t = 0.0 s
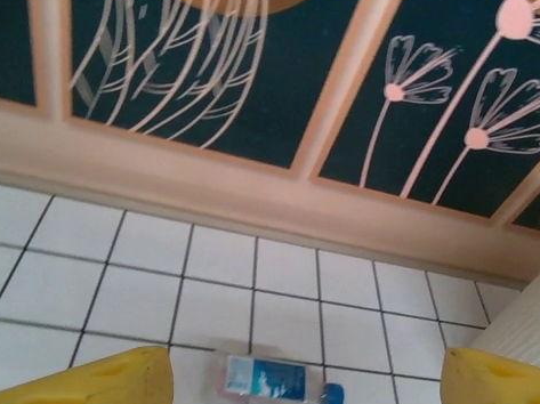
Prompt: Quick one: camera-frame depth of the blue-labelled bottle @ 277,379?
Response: About 49.8 centimetres from the camera.

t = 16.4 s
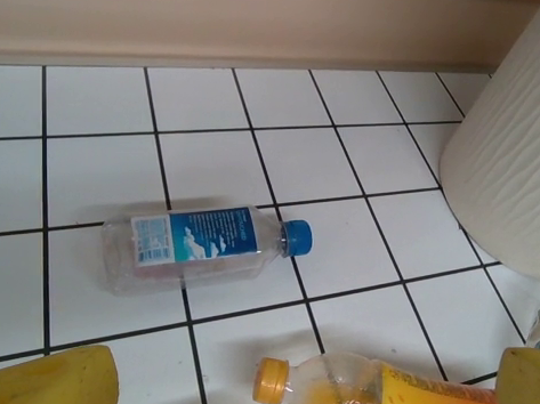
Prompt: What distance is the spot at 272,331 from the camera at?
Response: Roughly 36.6 centimetres from the viewpoint.

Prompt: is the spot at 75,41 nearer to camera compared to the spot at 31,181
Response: No.

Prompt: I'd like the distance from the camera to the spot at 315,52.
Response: The camera is 60.1 centimetres from the spot at 315,52.

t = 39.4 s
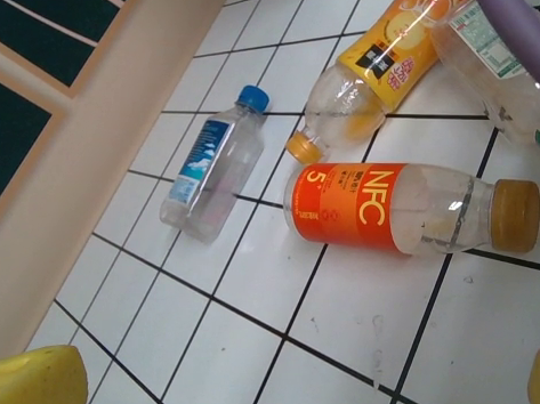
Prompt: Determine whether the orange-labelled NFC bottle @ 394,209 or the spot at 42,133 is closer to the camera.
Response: The orange-labelled NFC bottle @ 394,209 is nearer.

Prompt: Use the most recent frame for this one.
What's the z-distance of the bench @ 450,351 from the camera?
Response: 25.7 centimetres.

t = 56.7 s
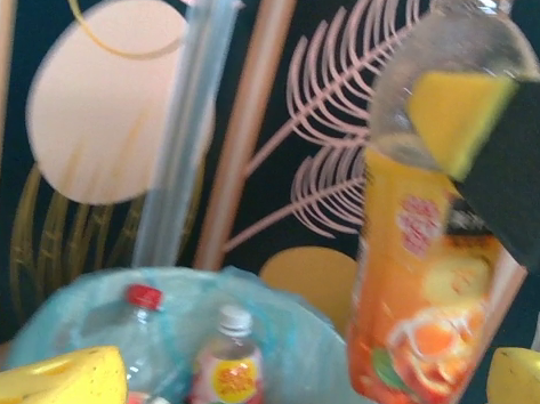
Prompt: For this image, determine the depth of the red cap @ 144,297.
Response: 39.9 centimetres.

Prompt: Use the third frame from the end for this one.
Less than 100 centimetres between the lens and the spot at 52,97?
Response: Yes.

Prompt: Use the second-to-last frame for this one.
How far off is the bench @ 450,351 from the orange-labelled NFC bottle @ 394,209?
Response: roughly 8.9 centimetres

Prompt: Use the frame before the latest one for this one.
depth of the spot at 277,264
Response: Maybe 38.1 centimetres.

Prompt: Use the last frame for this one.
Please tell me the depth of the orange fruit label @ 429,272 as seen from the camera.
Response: Estimated at 18.2 centimetres.

